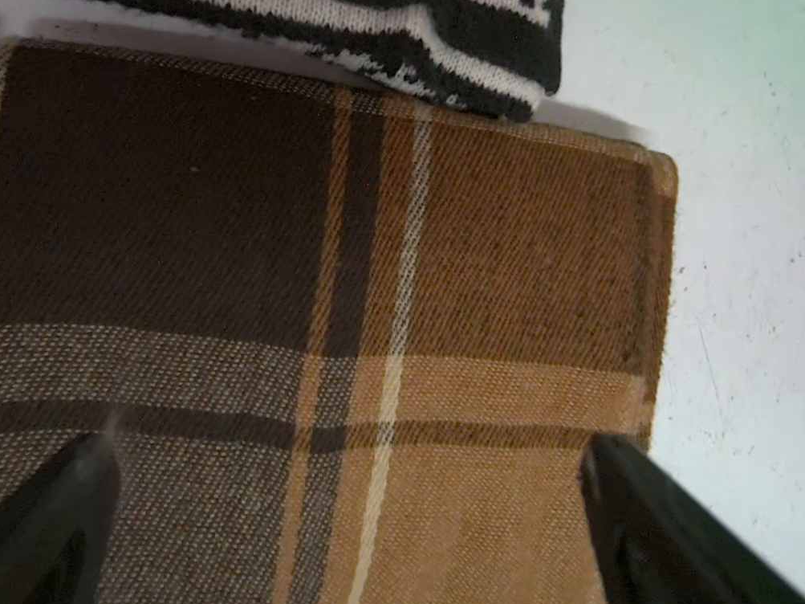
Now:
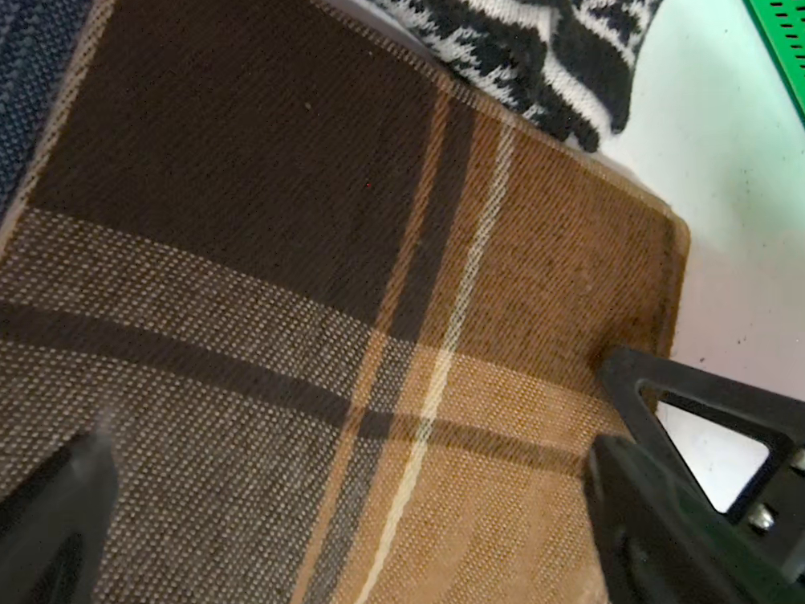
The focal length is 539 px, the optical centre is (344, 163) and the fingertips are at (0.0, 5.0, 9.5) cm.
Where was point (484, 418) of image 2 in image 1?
[451, 410]
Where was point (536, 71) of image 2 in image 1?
[427, 65]
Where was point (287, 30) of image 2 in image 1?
[163, 103]
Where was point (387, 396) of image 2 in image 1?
[334, 411]
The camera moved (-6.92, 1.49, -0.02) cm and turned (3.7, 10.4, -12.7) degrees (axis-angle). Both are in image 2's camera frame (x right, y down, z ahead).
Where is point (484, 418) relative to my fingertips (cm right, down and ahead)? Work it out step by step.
In image 1: (451, 410)
Lens distortion: small
With the camera's turn undone = (451, 410) rotated by (-3.7, -10.4, 12.7) degrees = (293, 458)
Shift in x = 293 - 484 = -191 px
Pixels from centre = 293 - 344 = -51 px
Depth = (focal length * move right - pixels from centre * move ahead) / shift = (539 * (-6.92) - (-51) * (-0.02)) / (-191) = (-3729.88 - 1.02) / (-191) = -3730.9 / (-191) = 19.5 cm
Right of the camera ~ 5.1 cm
Down from the camera ~ 8.6 cm
Offset = (right, down, depth) - fingertips = (5.1, 8.6, 19.5) - (0.0, 5.0, 9.5) = (5.1, 3.6, 10.0) cm
Between the fingers? no
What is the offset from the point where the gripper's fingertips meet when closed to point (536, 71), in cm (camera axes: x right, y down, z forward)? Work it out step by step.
In image 1: (427, 65)
Lens distortion: small
With the camera's turn undone = (427, 65) rotated by (-3.7, -10.4, 12.7) degrees = (344, 111)
Shift in x = 344 - 536 = -192 px
Pixels from centre = 344 - 344 = 0 px
Depth = (focal length * move right - pixels from centre * move ahead) / shift = (539 * (-6.92) - 0 * (-0.02)) / (-192) = (-3729.88 - 0) / (-192) = -3729.88 / (-192) = 19.4 cm
Right of the camera ~ 6.9 cm
Down from the camera ~ -3.1 cm
Offset = (right, down, depth) - fingertips = (6.9, -3.1, 19.4) - (0.0, 5.0, 9.5) = (6.9, -8.1, 9.9) cm
Between the fingers? no
